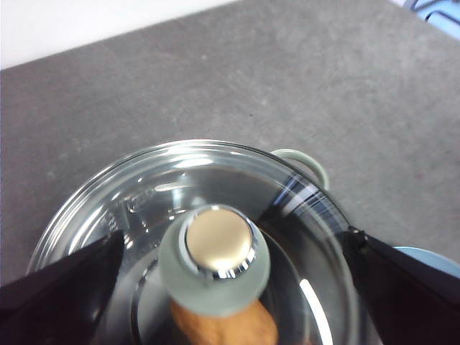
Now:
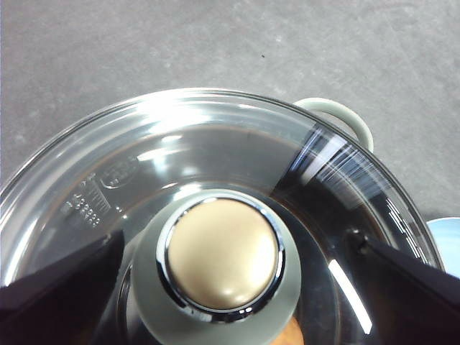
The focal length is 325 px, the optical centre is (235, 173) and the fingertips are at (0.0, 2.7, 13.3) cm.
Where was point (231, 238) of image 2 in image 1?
[225, 232]
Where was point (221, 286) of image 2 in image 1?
[218, 257]
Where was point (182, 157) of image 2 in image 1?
[187, 190]
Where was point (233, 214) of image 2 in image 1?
[227, 218]
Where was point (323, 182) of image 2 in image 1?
[292, 212]
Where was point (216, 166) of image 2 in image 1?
[213, 198]
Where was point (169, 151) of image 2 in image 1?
[178, 185]
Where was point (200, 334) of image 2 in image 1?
[202, 293]
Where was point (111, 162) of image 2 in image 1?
[136, 191]
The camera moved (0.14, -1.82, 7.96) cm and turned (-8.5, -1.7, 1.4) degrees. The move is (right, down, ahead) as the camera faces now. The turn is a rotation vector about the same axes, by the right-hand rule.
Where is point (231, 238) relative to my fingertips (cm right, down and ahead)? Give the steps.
Same point in image 1: (225, 232)
Lens distortion: small
Without the rotation = (225, 232) rotated by (8.5, 1.7, -1.4) degrees = (236, 183)
Shift in y = 183 - 238 = -55 px
Pixels from centre = 183 - 173 = 10 px
Depth = (focal length * move down - pixels from centre * move ahead) / shift = (325 * (-1.82) - 10 * 7.96) / (-55) = (-591.5 - 79.6) / (-55) = -671.1 / (-55) = 12.2 cm
Right of the camera = (x - centre x) * depth / focal length = (231 - 235) * 12.2 / 325 = -0.2 cm
Down from the camera = (y - centre y) * depth / focal length = (238 - 173) * 12.2 / 325 = 2.4 cm
From the fingertips = (right, down, depth) - fingertips = (-0.2, 2.4, 12.2) - (0.0, 2.7, 13.3) = (-0.2, -0.3, -1.1) cm
Is that point where the fingertips would close? yes
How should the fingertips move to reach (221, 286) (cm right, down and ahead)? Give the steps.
Same point in image 1: (218, 257)
Lens distortion: small
Without the rotation = (218, 257) rotated by (8.5, 1.7, -1.4) degrees = (229, 207)
Shift in y = 207 - 286 = -79 px
Pixels from centre = 207 - 173 = 34 px
Depth = (focal length * move down - pixels from centre * move ahead) / shift = (325 * (-1.82) - 34 * 7.96) / (-79) = (-591.5 - 270.64) / (-79) = -862.14 / (-79) = 10.9 cm
Right of the camera = (x - centre x) * depth / focal length = (221 - 235) * 10.9 / 325 = -0.5 cm
Down from the camera = (y - centre y) * depth / focal length = (286 - 173) * 10.9 / 325 = 3.8 cm
From the fingertips = (right, down, depth) - fingertips = (-0.5, 3.8, 10.9) - (0.0, 2.7, 13.3) = (-0.5, 1.1, -2.4) cm
Is that point where the fingertips would close? maybe
